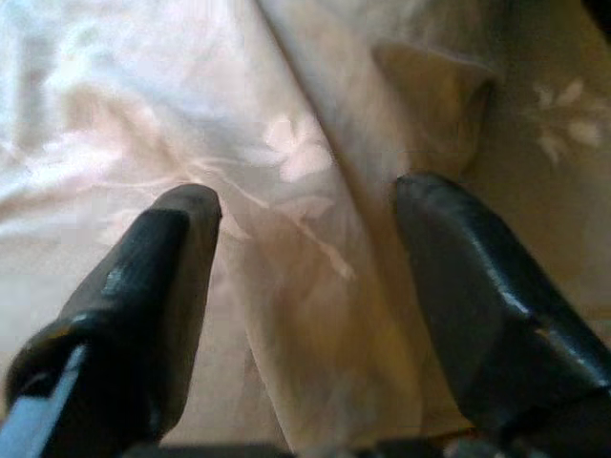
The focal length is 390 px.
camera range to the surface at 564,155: 28.8 centimetres
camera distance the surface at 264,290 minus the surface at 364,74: -4.1 centimetres
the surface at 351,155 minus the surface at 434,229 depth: 6.9 centimetres
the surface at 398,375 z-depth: 13.3 centimetres
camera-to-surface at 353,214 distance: 12.8 centimetres
